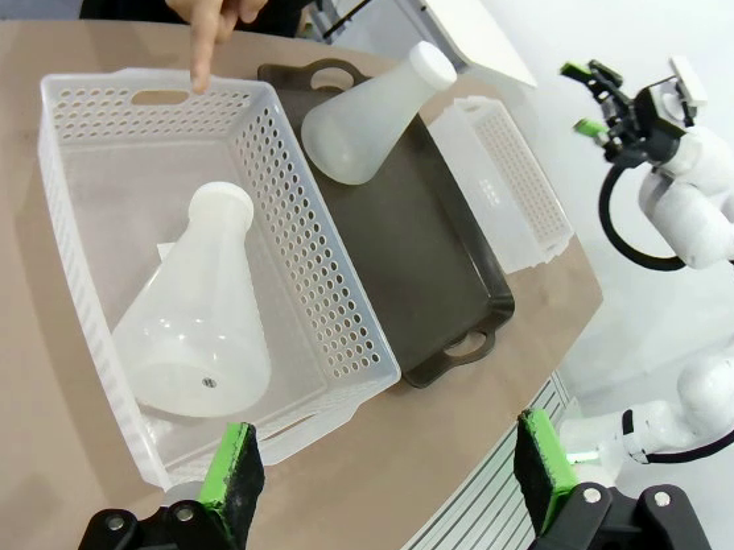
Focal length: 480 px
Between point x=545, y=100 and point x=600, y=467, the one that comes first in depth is point x=600, y=467.
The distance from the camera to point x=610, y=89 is 519 mm.
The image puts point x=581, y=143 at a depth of 1513 mm.
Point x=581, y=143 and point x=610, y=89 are 1110 mm apart.
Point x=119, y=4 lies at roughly 531 mm from the camera.
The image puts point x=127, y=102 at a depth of 321 mm.
